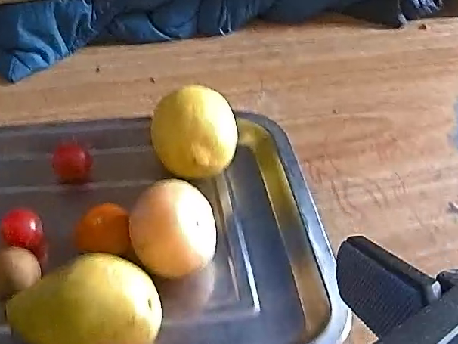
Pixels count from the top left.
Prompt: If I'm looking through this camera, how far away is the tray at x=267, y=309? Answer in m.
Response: The tray at x=267, y=309 sits about 0.279 meters away.

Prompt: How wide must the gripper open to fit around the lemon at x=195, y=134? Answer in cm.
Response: roughly 5.2 centimeters

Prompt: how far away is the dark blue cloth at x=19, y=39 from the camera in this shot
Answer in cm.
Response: Around 47.6 centimeters.

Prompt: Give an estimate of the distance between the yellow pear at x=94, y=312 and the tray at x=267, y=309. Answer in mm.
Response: Looks like 99 millimeters.

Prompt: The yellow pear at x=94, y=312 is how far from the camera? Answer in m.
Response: 0.231 meters or so.

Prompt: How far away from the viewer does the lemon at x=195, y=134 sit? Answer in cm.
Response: Approximately 33.4 centimeters.

